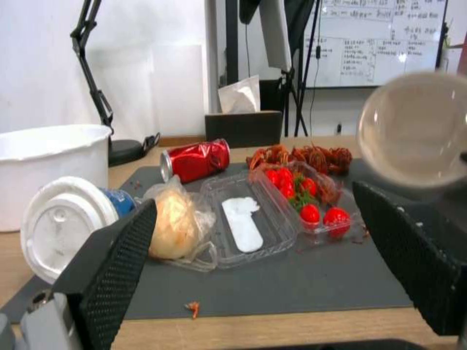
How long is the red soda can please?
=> About 0.15 meters.
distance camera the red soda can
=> About 0.49 meters.
